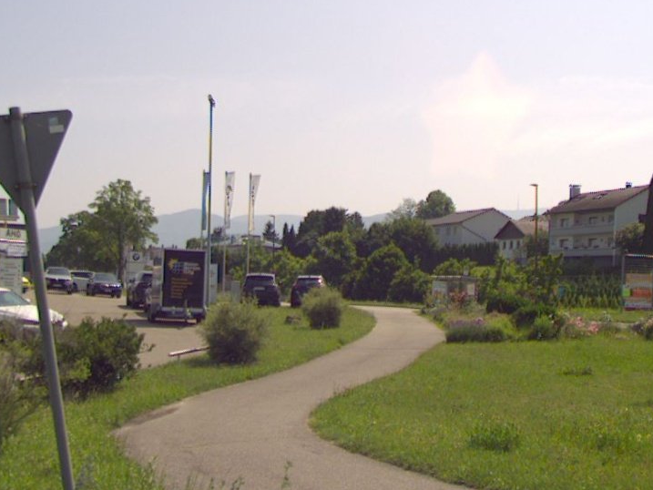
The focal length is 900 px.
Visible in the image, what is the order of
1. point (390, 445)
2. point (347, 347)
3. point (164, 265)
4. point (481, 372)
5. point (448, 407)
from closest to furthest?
point (390, 445), point (448, 407), point (481, 372), point (347, 347), point (164, 265)

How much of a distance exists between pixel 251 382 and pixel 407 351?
683cm

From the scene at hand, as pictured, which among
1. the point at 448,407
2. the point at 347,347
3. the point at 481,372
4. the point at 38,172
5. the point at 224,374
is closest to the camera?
the point at 38,172

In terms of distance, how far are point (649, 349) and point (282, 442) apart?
48.4ft

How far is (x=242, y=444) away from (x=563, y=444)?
3.43 m

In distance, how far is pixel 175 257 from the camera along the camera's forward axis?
3178 cm

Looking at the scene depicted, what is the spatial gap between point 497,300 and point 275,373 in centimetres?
1799

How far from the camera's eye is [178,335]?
88.8 ft

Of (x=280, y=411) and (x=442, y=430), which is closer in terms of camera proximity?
(x=442, y=430)

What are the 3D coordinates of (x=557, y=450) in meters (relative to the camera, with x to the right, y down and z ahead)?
(2.13, 1.84, 8.39)

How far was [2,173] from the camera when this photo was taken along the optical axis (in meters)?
4.59

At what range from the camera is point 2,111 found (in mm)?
4534

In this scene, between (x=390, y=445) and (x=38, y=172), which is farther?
(x=390, y=445)

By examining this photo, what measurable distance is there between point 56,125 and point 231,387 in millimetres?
11835

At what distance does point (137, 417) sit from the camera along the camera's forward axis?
12.5m

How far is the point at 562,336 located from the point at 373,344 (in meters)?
5.62

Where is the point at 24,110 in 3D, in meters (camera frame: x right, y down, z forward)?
(-1.54, -0.66, 4.58)

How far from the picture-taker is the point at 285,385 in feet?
53.8

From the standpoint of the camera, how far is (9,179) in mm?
4590

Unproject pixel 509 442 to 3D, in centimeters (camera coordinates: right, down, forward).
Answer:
(178, 185, 883)

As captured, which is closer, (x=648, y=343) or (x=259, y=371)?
(x=259, y=371)

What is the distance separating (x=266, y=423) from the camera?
39.0 feet

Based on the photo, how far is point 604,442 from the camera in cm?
872
